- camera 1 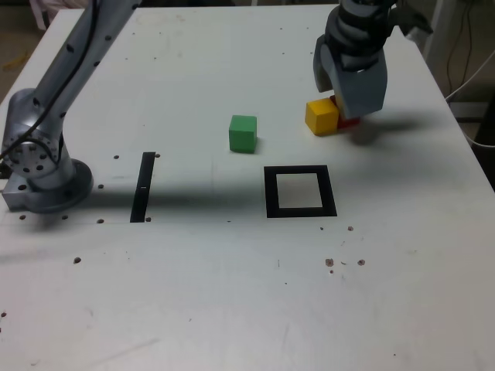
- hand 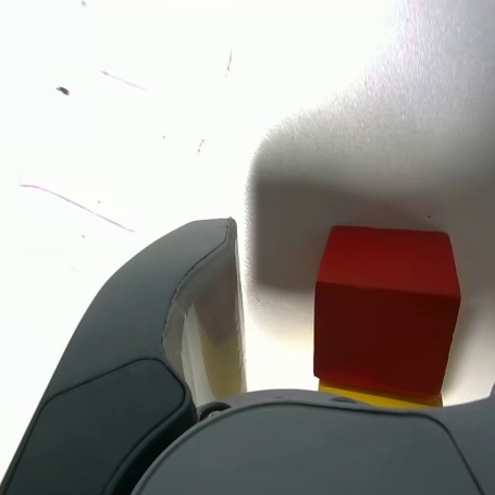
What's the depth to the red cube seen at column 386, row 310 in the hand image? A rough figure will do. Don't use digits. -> Twelve centimetres
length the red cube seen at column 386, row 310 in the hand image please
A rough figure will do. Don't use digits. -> Six centimetres
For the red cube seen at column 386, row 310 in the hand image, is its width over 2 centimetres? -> Yes
